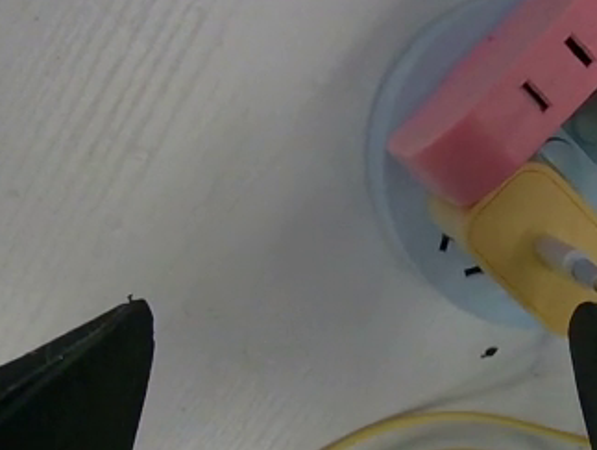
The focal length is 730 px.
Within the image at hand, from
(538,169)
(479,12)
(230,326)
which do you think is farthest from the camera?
(230,326)

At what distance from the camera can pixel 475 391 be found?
244 mm

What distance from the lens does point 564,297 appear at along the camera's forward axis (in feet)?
0.587

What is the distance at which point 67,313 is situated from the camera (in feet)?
0.767

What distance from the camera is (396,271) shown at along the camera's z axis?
0.235 meters

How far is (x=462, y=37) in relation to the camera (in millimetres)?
213

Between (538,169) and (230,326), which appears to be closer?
(538,169)

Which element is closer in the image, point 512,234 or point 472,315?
point 512,234

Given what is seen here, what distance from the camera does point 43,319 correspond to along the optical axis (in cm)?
23.4

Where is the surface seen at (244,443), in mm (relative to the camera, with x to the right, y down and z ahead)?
(-18, 73, 244)

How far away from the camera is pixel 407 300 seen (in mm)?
237

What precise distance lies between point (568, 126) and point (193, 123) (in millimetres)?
112

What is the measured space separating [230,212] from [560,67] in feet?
0.369

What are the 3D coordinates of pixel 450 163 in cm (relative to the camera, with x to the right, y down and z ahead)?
(3.5, -1.4, 16.4)

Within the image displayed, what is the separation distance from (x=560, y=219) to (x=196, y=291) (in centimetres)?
11.5

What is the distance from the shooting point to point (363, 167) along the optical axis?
22.8 centimetres

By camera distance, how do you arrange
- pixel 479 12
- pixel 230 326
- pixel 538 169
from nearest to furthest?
pixel 538 169
pixel 479 12
pixel 230 326

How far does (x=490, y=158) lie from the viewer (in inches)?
6.28

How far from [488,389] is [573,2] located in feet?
0.454

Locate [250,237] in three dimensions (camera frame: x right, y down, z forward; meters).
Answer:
(-0.015, 0.004, 0.231)

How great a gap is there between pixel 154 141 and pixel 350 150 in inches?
2.34

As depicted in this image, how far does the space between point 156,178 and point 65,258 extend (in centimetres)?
3.7
